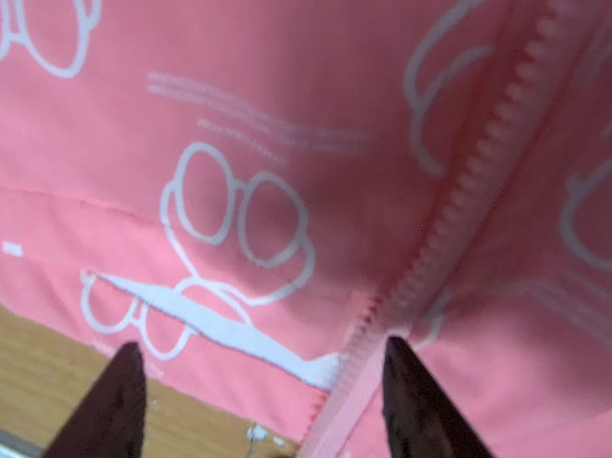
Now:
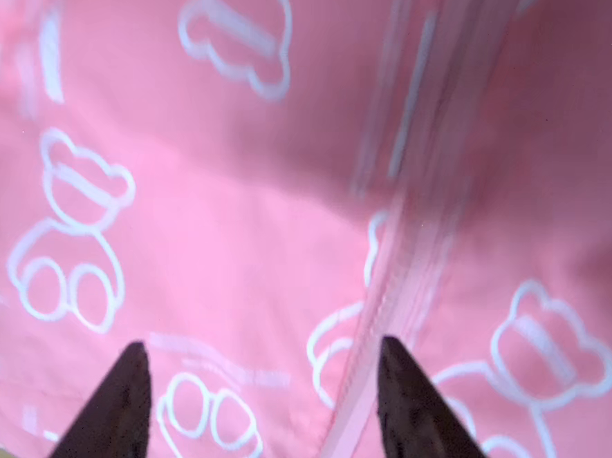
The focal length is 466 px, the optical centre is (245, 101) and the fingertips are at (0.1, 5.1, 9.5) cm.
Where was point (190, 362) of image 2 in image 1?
[209, 125]
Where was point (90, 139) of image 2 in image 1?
out of view
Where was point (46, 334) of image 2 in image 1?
out of view
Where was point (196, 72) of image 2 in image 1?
out of view
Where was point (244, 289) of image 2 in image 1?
out of view
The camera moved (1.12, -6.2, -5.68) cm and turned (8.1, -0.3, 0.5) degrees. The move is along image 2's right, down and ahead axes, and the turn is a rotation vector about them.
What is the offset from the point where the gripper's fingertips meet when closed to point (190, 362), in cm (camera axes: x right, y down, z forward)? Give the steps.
In image 1: (209, 125)
Lens distortion: small, but non-square pixels can throw off triangulation
Estimated depth ≈ 15.2 cm
Right of the camera ≈ -1.8 cm
Down from the camera ≈ 8.0 cm
From the fingertips = (right, down, depth) − fingertips = (-1.8, 8.0, 15.2) − (0.1, 5.1, 9.5) = (-1.9, 2.9, 5.7) cm
Between the fingers? no
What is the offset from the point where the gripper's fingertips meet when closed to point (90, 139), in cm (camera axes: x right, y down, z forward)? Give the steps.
In image 1: out of view, so can't triangulate
Estimated depth ≈ 13.9 cm
Right of the camera = (x − centre x) × depth ÷ focal length = (90 − 245) × 13.9 ÷ 466 = -4.6 cm
Down from the camera = (y − centre y) × depth ÷ focal length = (139 − 101) × 13.9 ÷ 466 = 1.1 cm
From the fingertips = (right, down, depth) − fingertips = (-4.6, 1.1, 13.9) − (0.1, 5.1, 9.5) = (-4.7, -4.0, 4.4) cm
Between the fingers? no
